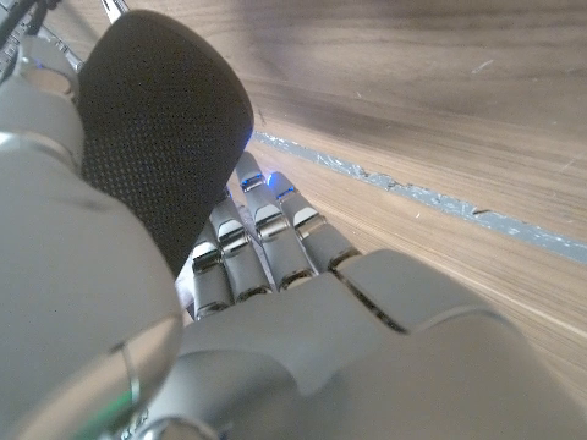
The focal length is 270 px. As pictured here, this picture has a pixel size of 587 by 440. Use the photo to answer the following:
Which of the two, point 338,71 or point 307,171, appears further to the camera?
point 307,171

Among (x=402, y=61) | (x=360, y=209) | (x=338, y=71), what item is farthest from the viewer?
(x=360, y=209)

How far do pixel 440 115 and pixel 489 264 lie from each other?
0.139 metres

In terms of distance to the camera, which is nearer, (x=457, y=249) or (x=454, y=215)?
(x=454, y=215)

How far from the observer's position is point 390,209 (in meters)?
0.270

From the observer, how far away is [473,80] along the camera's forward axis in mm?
146

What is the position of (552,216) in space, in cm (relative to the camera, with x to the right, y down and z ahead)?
(14.2, -0.1, 18.2)

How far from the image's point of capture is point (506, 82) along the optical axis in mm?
140

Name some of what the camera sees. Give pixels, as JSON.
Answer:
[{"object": "speaker", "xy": [170, 122]}]

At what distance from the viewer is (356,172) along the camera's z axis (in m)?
0.257

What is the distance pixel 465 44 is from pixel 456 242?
0.156 meters

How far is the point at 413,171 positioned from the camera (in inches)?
8.46

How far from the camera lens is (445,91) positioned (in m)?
0.157

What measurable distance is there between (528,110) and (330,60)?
0.101 meters

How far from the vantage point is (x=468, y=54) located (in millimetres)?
139

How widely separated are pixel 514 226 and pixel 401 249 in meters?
0.120

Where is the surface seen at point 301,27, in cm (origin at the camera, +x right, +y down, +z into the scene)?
(0.3, -10.8, 17.3)

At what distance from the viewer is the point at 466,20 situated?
0.129 m
